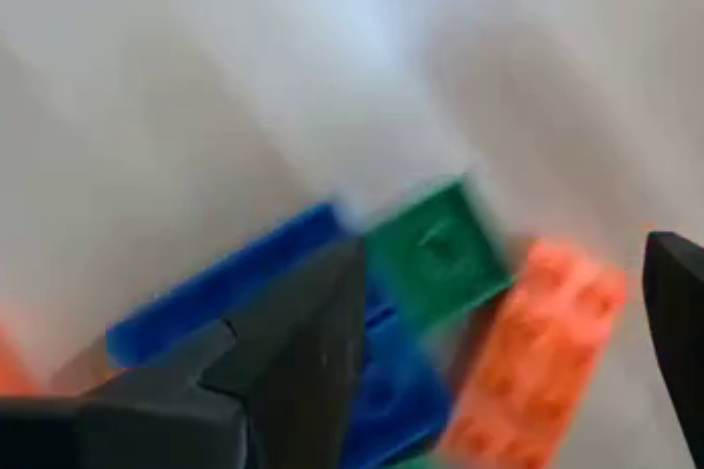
Q: Which way does the green block at pixel (x=435, y=250) have to go in the picture to reach the orange block at pixel (x=536, y=356)? Up or down?
A: down
Q: Which direction should the gripper move sideways to line up with the green block at pixel (x=435, y=250)?
A: left
Q: Can you tell me which way the gripper should slide sideways to line up with the orange block at pixel (x=536, y=356)?
A: right
Q: If the gripper moves 4.5 cm forward, will its fingertips undershoot the green block at pixel (x=435, y=250)?
A: yes
